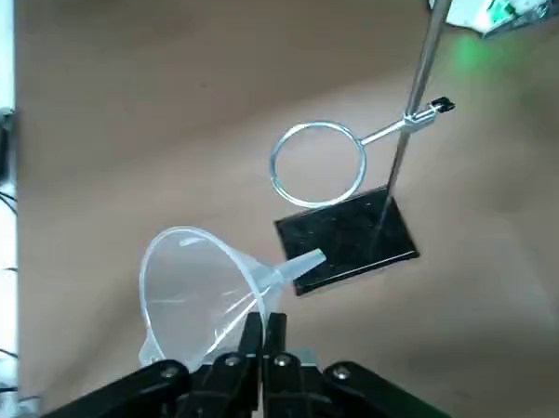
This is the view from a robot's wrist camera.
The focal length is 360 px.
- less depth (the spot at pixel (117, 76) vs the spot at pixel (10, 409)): the spot at pixel (10, 409)
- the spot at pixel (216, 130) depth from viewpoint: 72 cm
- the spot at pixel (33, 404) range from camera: 59 cm
